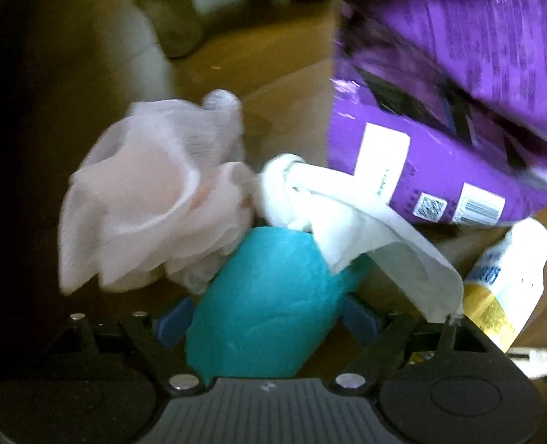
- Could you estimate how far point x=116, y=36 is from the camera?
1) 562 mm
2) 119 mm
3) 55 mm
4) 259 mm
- 4
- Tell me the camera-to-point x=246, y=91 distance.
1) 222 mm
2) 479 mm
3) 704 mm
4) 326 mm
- 1
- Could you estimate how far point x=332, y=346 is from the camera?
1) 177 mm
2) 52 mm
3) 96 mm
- 1
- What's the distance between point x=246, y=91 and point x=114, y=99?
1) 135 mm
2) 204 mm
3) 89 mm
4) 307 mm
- 1
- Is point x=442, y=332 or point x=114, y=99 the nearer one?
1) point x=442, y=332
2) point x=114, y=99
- 1
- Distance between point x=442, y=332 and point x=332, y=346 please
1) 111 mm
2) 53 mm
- 1
